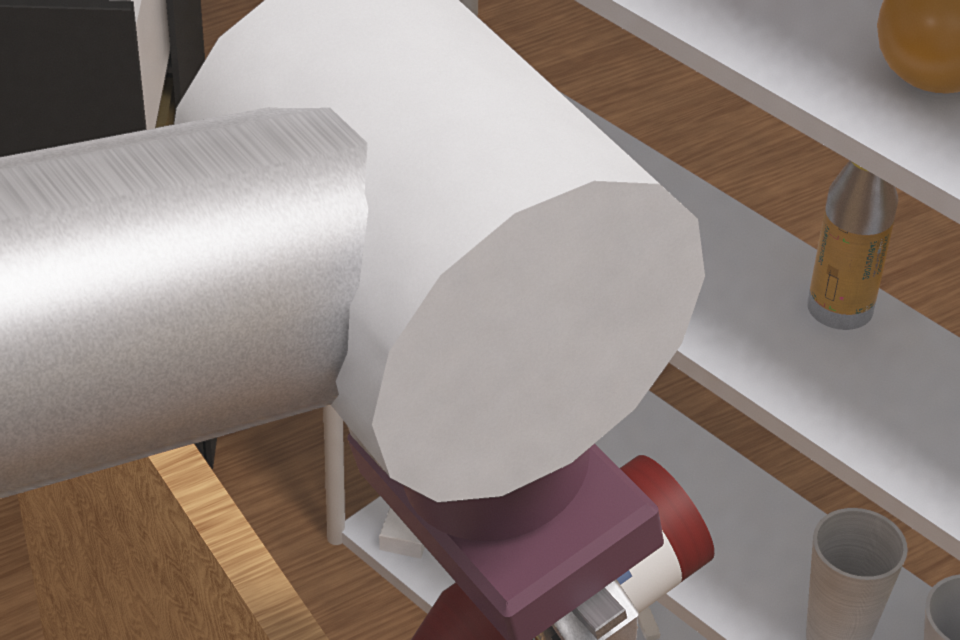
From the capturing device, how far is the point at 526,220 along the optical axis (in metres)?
0.49

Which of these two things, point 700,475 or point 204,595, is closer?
point 204,595

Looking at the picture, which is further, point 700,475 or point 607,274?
point 700,475

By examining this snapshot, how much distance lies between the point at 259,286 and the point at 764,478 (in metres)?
1.26

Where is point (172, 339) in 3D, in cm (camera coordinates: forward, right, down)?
(47.8, -7.2, 0.5)

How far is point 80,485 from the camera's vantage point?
1.01 metres

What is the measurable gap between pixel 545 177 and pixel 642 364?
82mm

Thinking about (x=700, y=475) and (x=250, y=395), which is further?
(x=700, y=475)

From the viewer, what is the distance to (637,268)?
0.53m

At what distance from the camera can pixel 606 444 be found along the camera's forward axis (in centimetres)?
173.5

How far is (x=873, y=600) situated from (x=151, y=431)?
1101 mm

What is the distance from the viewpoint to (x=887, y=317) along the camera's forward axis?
1488mm

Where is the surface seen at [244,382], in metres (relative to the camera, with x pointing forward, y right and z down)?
(0.496, -0.057, 0.015)

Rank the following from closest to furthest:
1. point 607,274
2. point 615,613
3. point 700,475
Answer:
point 607,274 → point 615,613 → point 700,475

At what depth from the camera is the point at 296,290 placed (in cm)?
49.6

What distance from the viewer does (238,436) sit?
2.10m

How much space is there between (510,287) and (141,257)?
9.2 centimetres

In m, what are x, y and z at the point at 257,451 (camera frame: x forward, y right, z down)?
(2.084, -0.227, 0.134)

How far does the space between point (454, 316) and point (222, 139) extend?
73 mm

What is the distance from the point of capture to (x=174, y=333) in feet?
1.57

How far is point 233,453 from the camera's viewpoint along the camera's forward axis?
2.08 meters

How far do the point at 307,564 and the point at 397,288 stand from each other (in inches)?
59.37

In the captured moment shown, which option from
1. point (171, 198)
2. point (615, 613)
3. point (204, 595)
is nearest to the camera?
point (171, 198)
